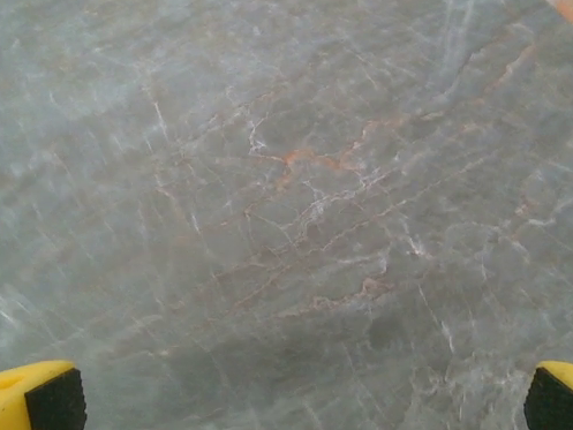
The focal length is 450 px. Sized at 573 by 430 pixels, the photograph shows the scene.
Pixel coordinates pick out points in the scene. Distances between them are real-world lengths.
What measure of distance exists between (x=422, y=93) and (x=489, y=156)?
57mm

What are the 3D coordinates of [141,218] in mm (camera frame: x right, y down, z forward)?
(-72, 2, 227)

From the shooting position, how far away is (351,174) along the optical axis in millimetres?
231

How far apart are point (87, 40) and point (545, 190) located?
307 mm

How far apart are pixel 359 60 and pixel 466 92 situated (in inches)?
2.72

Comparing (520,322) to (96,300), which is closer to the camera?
(520,322)

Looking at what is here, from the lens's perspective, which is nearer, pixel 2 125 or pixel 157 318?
pixel 157 318

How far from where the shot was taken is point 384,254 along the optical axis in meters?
0.20

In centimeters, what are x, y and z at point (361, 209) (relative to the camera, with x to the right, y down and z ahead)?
(3.6, -0.3, 21.8)

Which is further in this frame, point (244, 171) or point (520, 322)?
point (244, 171)

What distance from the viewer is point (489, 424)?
160mm

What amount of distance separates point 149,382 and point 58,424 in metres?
0.10

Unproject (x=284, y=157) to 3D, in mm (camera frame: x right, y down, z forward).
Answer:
(-1, -31, 241)

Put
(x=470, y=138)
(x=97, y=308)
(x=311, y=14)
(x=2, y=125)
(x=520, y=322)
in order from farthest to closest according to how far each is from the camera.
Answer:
(x=311, y=14)
(x=2, y=125)
(x=470, y=138)
(x=97, y=308)
(x=520, y=322)

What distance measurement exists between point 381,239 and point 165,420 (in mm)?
117

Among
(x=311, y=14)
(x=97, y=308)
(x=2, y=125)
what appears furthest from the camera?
(x=311, y=14)

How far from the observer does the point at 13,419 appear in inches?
2.92

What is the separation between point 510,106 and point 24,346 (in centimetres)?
27.0

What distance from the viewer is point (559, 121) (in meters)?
0.24

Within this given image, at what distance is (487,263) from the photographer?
195 millimetres

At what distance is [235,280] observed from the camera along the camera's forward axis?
0.20 metres

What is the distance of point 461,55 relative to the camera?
27.6cm

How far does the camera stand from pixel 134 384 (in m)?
0.18
